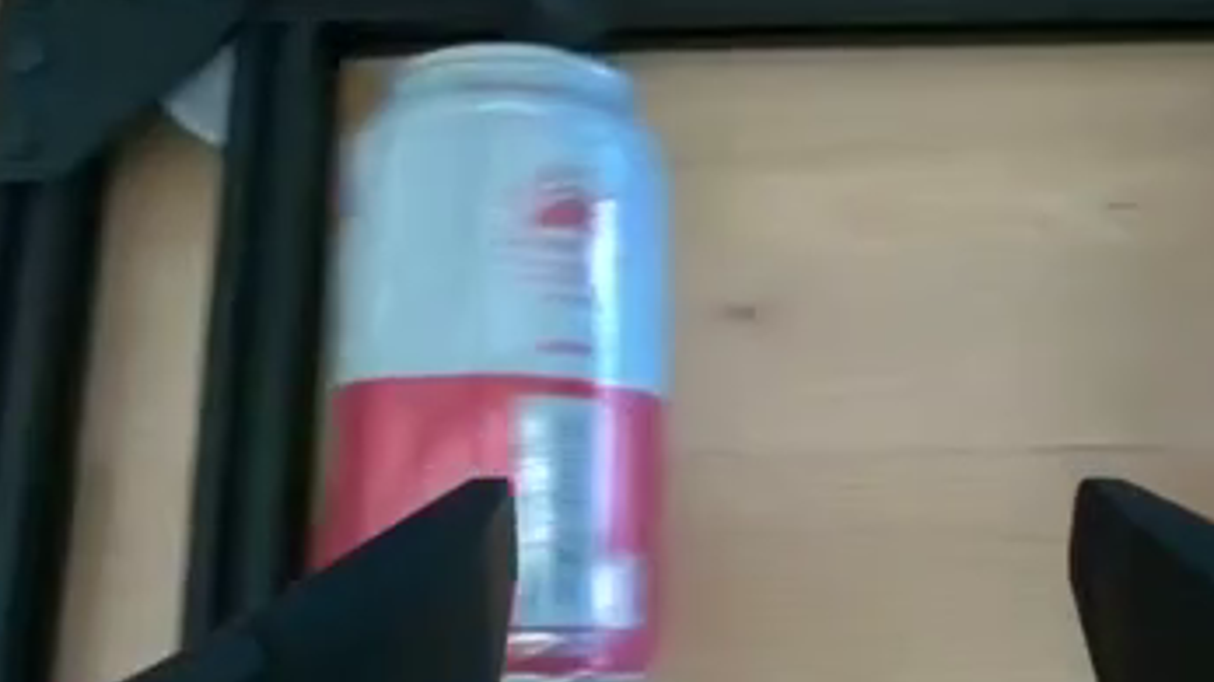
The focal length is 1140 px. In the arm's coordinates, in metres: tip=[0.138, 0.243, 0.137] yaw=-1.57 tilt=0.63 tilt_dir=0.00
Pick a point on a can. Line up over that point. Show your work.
Can: pixel (502, 313)
Spot straight below the gripper: (733, 597)
Gap right in the image ~ -0.046 m
Gap up in the image ~ 0.052 m
Image right, in the arm's axes = (cos(yaw), sin(yaw)) = (cos(-1.57), sin(-1.57)) = (0.001, -1.000)
Image up, in the arm's axes = (-sin(yaw), cos(yaw)) = (1.000, 0.001)
Move = gap right * image right + gap up * image up = -0.046 * (0.001, -1.000) + 0.052 * (1.000, 0.001) = (0.052, 0.046) m
Target = tip + move = (0.138, 0.243) + (0.052, 0.046) = (0.190, 0.289) m
Distance to move = sqrt(0.052**2 + 0.046**2) = 0.069 m
Lined up before moving (within 0.02 m)? 0.069 >= 0.02, so no
